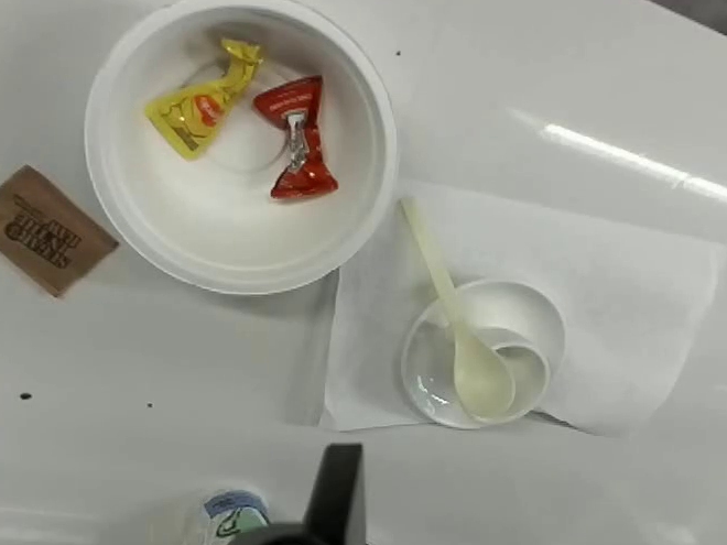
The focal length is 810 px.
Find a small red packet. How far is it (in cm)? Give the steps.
Position in the image: (288, 102)
Opposite edges: (287, 84), (303, 197)
Apparent size = √((303 − 287)² + (197 − 84)²) = 114 px
Physical size ≈ 6.2 cm
Distance = focal length × physical size ÷ apparent size = 810 × 6.2 ÷ 114 = 44.1 cm
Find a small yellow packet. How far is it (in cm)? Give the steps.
Position in the image: (185, 113)
Opposite edges: (164, 138), (261, 54)
Apparent size = √((261 − 164)² + (138 − 54)²) = 128 px
Physical size ≈ 6.8 cm
Distance = focal length × physical size ÷ apparent size = 810 × 6.8 ÷ 128 = 43.0 cm
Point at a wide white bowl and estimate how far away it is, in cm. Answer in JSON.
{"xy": [238, 242], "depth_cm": 45.9}
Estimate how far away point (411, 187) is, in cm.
49.6
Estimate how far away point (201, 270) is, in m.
0.437
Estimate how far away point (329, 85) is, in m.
0.434
